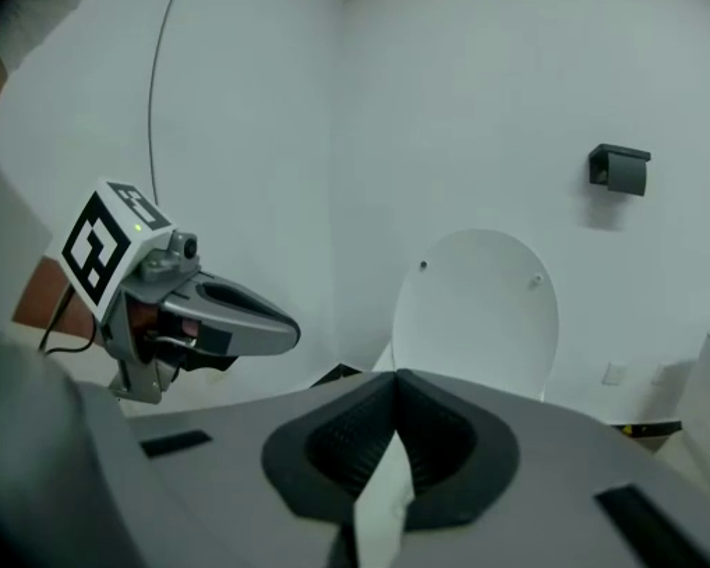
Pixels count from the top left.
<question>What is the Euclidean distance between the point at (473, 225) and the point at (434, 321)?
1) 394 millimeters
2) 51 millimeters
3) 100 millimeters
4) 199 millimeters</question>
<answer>1</answer>
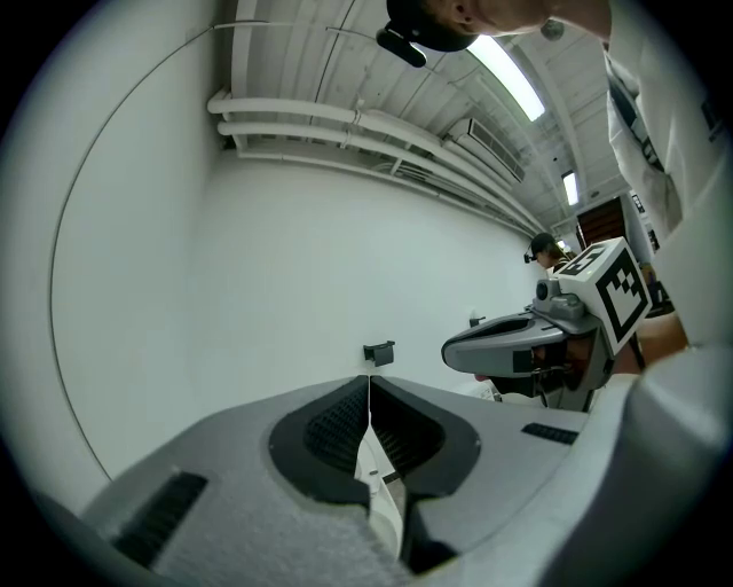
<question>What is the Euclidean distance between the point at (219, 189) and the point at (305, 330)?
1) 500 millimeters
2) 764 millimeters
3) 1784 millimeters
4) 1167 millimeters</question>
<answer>4</answer>
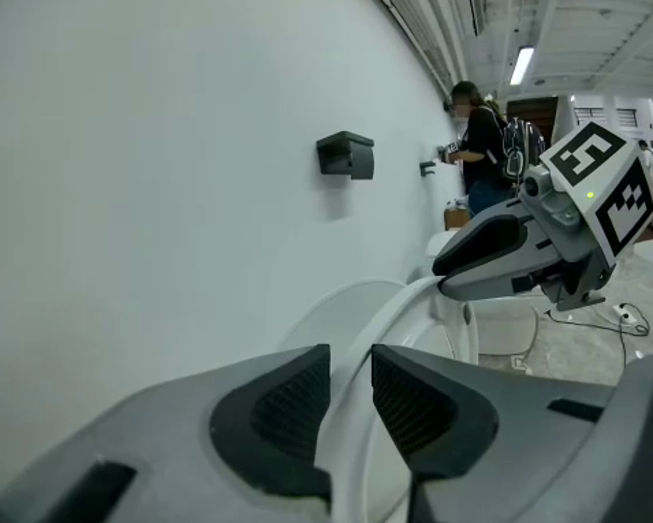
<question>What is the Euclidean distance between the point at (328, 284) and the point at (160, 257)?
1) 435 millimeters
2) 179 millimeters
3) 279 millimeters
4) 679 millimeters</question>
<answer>1</answer>
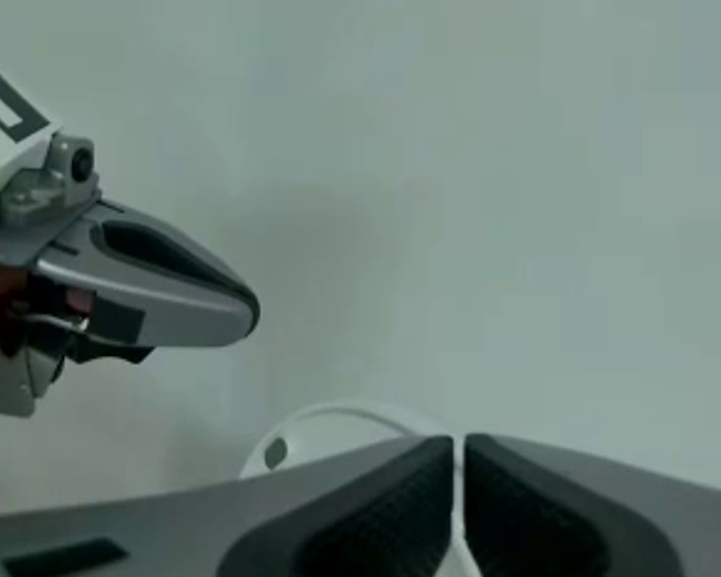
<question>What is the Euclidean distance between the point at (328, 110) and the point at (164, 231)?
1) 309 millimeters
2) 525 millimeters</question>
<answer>2</answer>
